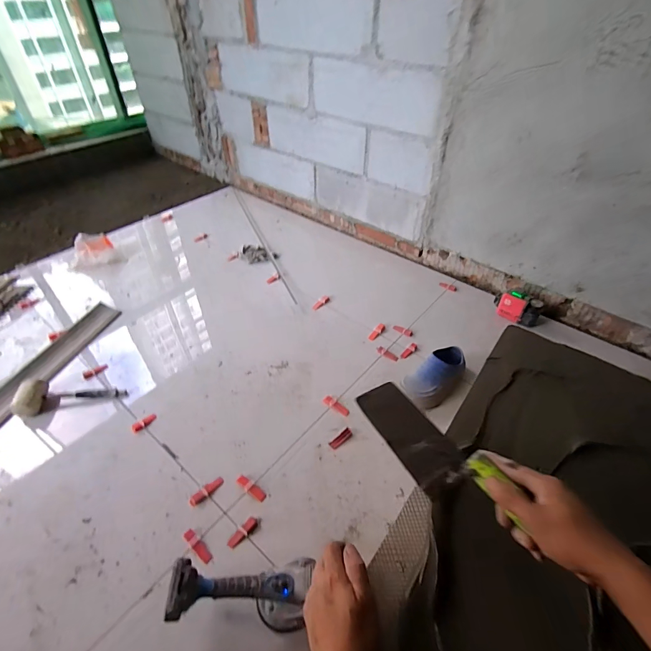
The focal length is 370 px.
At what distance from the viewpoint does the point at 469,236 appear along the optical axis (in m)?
1.44

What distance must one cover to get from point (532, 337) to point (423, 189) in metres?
0.85

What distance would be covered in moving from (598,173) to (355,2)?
3.128 feet

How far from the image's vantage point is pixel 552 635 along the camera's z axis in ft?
1.47

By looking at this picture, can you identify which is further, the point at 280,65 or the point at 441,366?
the point at 280,65

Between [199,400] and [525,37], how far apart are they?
138.5 cm

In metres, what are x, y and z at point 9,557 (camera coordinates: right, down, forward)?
(-0.666, 0.487, 0.779)

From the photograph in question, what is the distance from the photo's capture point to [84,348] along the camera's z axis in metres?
1.29

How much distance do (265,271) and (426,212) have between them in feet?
2.36

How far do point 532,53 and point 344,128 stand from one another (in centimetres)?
72.5

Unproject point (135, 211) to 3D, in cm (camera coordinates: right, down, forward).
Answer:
(-105.4, -63.5, 205.7)

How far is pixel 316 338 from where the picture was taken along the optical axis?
4.367 ft

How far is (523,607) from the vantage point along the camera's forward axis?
1.528ft

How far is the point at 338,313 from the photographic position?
1.43 metres

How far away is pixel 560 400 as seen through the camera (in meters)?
0.68

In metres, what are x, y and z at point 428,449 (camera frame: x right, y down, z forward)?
(0.148, 0.178, 0.532)

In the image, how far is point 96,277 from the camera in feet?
5.48

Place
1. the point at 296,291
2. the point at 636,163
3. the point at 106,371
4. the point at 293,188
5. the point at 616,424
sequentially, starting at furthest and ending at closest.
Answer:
the point at 293,188 → the point at 296,291 → the point at 106,371 → the point at 636,163 → the point at 616,424

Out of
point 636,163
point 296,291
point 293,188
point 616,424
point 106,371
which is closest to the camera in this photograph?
point 616,424

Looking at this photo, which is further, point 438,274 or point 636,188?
point 438,274

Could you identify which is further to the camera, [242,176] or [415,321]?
[242,176]

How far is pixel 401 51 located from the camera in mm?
1240

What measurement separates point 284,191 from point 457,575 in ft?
6.21
